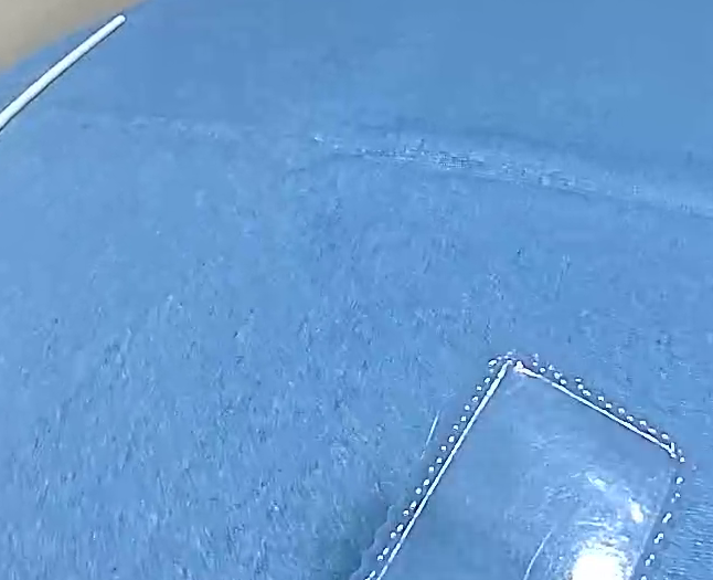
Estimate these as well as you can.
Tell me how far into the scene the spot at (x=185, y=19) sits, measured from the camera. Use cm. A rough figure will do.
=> 50
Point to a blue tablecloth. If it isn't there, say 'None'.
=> (x=457, y=222)
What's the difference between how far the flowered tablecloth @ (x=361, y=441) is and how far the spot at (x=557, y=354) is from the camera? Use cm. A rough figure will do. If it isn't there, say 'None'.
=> None
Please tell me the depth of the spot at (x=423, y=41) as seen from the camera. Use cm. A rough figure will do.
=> 42
